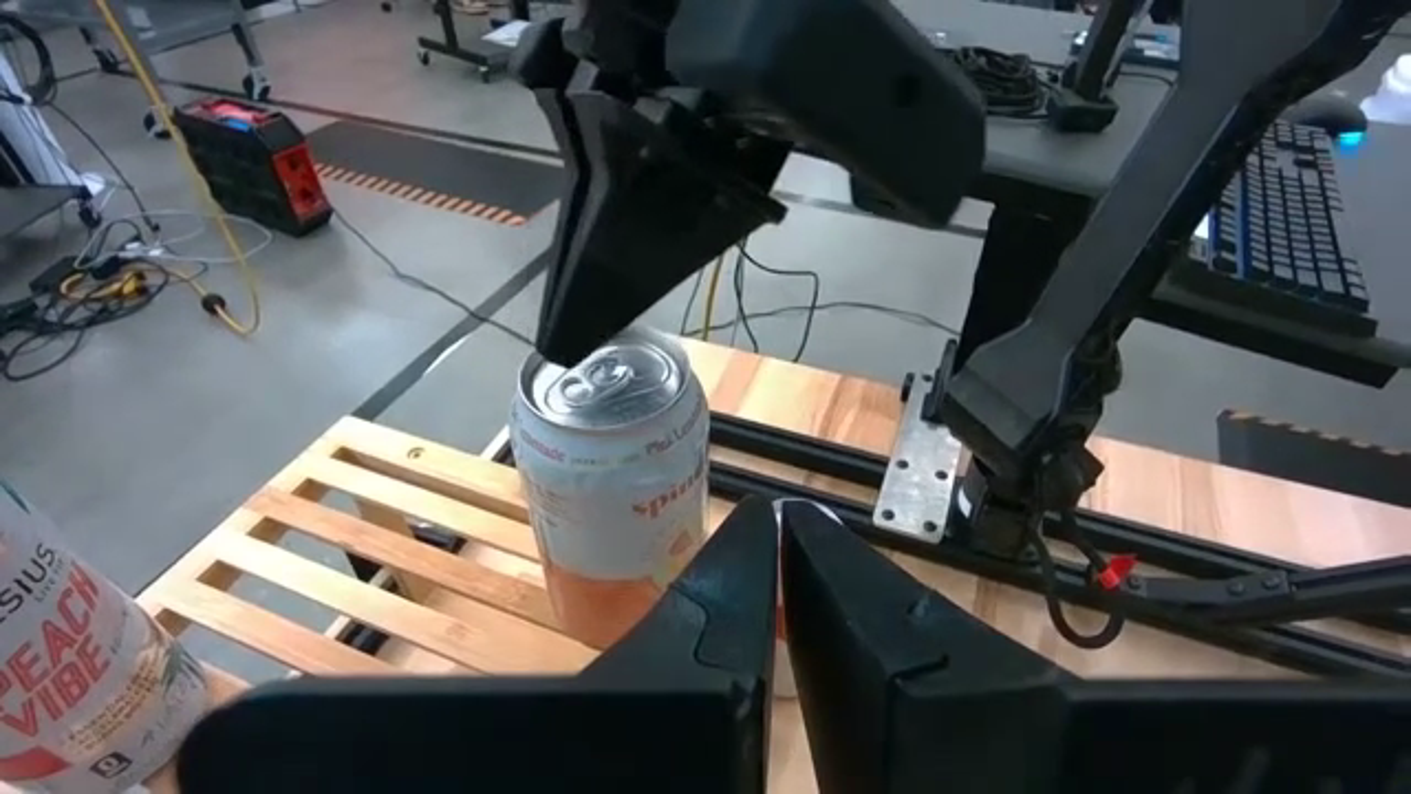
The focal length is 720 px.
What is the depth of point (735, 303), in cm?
233.2
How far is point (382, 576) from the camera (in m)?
0.321
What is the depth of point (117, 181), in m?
2.847
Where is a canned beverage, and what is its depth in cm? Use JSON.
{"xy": [609, 417], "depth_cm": 21.5}
